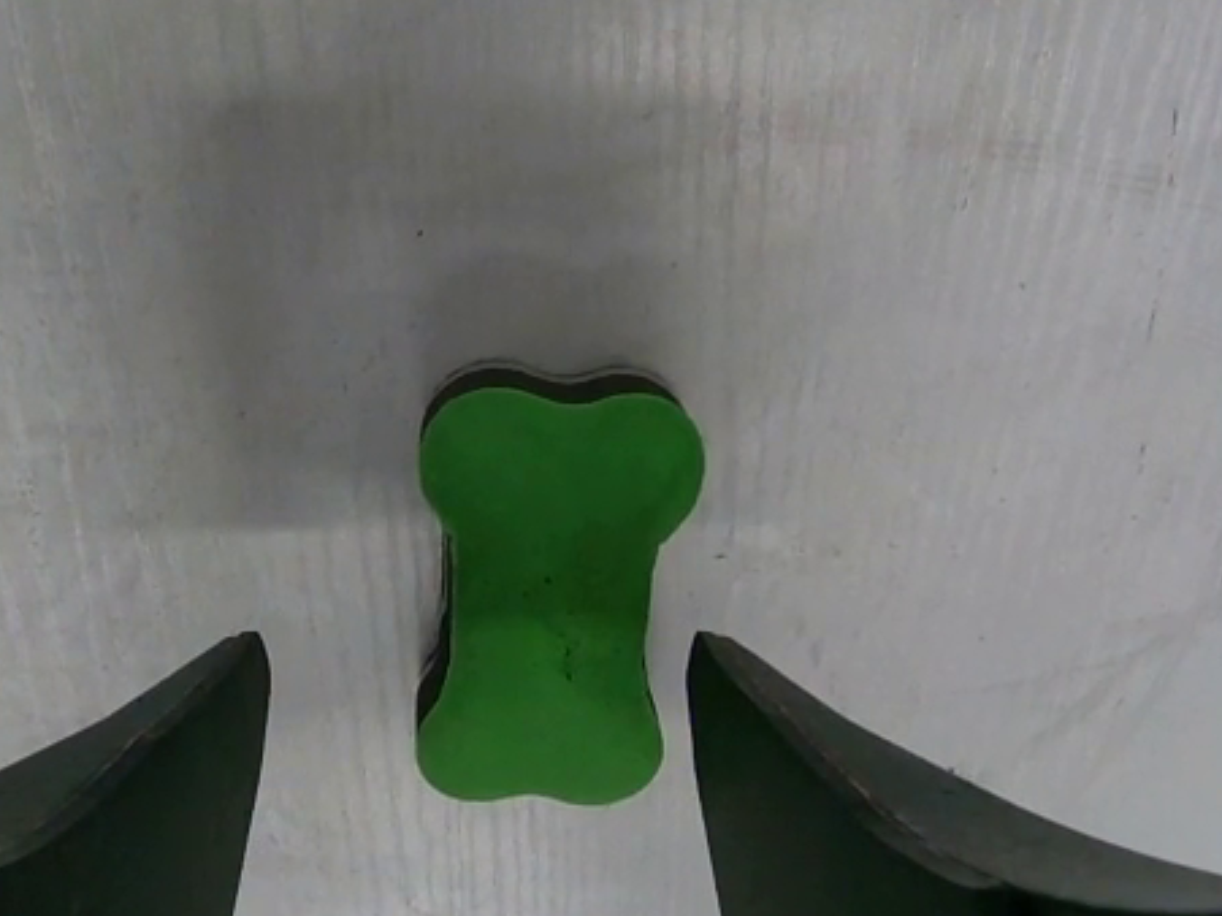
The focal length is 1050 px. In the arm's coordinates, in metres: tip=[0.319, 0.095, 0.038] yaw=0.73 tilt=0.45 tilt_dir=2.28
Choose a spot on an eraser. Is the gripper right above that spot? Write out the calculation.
Eraser: at (548, 597)
Where the gripper would land: (473, 625)
Error right in the image ≈ 0.012 m
Error up in the image ≈ 0.006 m
Image right, in the arm's axes = (cos(yaw), sin(yaw)) = (cos(0.73), sin(0.73)) = (0.745, 0.667)
Image up, in the arm's axes = (-sin(yaw), cos(yaw)) = (-0.667, 0.745)
Move = error right × image right + error up × image up = 0.012 × (0.745, 0.667) + 0.006 × (-0.667, 0.745) = (0.005, 0.012) m
Target = tip + move = (0.319, 0.095) + (0.005, 0.012) = (0.324, 0.107) m
Length of the move = √(0.005² + 0.012²) = 0.013 m
Lined up (within 0.02 m)? 0.013 < 0.02, so yes
